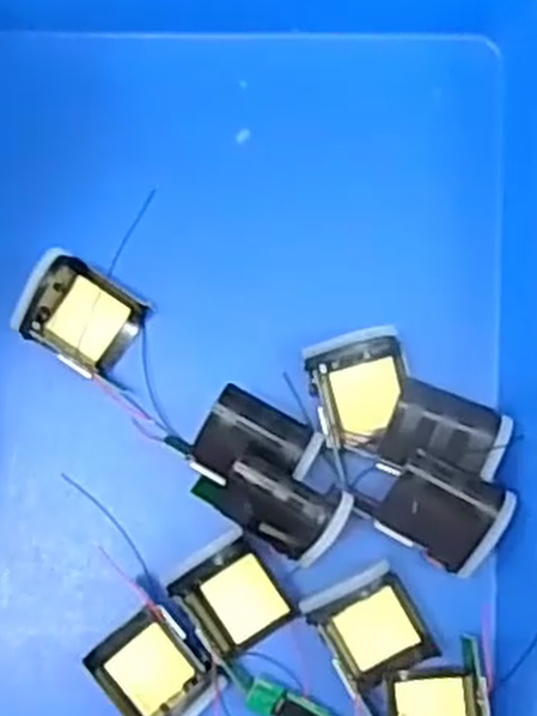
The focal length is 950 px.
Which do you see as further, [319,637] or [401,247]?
[401,247]

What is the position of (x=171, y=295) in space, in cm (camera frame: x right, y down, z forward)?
(-3.8, -2.5, 37.6)

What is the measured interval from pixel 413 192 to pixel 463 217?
22mm

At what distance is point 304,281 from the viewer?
38.3 centimetres

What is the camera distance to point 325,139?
1.262 feet

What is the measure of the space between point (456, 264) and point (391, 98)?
7.1 cm

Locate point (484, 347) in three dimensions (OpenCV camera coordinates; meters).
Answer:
(0.082, -0.004, 0.369)

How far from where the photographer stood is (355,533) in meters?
0.359

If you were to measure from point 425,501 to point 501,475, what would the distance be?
0.030 m

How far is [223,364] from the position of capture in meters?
0.375

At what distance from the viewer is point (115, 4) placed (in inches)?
15.16

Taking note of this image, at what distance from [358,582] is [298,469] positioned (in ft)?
0.148

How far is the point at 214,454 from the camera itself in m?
0.346

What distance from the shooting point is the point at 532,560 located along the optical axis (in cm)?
33.7

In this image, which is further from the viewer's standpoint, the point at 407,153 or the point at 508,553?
the point at 407,153

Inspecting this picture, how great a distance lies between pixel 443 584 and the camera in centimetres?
35.1

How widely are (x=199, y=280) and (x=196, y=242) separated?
1.5 centimetres

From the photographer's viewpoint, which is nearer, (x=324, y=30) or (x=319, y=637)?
(x=319, y=637)

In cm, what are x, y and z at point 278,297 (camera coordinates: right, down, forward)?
(0.4, -2.4, 38.1)

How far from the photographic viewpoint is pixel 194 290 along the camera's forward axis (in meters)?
0.378

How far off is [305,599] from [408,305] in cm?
12.0
